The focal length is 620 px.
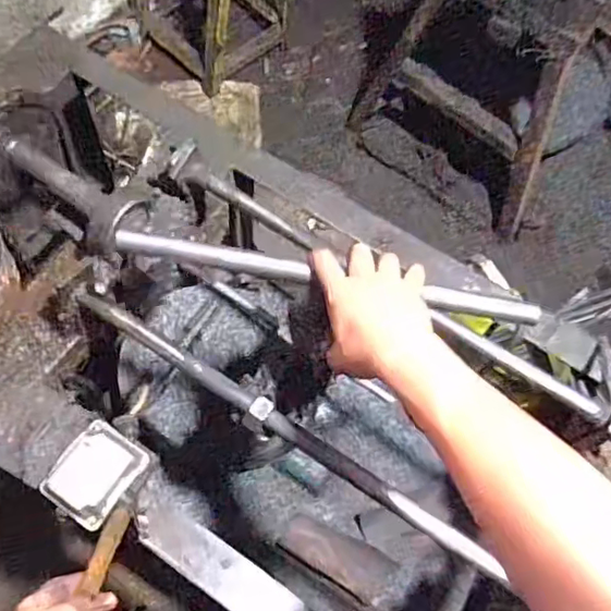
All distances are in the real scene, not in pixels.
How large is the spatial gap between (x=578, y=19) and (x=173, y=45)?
3.830ft

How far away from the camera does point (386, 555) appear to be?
101.6cm

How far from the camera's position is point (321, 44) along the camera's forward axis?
188.4 cm

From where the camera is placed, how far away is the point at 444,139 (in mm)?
1616

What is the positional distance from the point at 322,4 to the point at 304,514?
1.56 metres

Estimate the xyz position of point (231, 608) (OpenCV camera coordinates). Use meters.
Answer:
(-0.076, 0.309, 0.629)

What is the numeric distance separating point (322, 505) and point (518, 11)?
1.00 metres

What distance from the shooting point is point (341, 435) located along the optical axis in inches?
43.22

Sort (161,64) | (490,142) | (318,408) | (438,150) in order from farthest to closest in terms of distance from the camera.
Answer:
1. (161,64)
2. (438,150)
3. (490,142)
4. (318,408)

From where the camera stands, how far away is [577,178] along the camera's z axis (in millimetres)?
1644

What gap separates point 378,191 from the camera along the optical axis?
179.6 cm

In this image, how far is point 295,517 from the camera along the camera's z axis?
1011mm

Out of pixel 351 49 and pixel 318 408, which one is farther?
pixel 351 49

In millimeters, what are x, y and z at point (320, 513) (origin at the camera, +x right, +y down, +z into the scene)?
(25, 343, 1021)

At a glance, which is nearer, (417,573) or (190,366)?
(190,366)

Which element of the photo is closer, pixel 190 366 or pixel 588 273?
pixel 190 366

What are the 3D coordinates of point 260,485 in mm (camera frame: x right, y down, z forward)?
(-73, 293, 1008)

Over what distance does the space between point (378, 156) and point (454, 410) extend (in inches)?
57.44

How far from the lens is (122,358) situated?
3.050ft

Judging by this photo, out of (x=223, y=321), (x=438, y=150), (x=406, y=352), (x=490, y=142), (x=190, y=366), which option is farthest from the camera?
(x=438, y=150)

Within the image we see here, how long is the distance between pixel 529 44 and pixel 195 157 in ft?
2.72

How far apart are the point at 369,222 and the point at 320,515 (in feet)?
1.63

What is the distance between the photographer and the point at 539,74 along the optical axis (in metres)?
1.26
